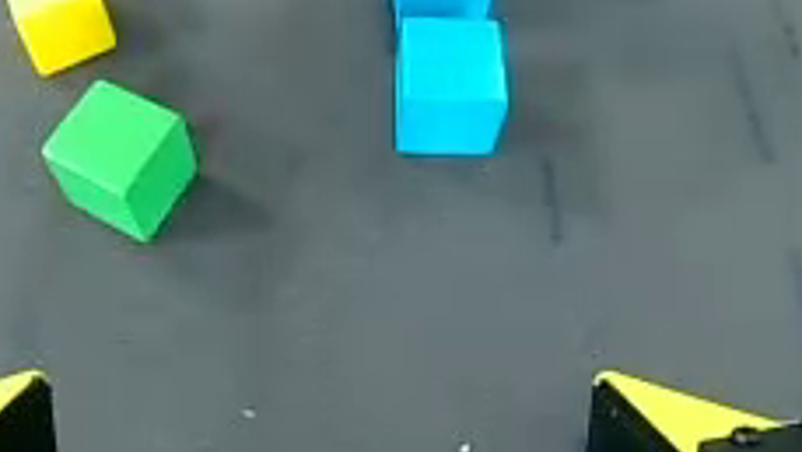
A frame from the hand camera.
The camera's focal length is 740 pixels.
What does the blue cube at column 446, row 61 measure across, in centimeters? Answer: I'd put it at 3.1 centimeters.
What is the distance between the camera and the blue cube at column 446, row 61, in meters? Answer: Looks like 0.211 meters.
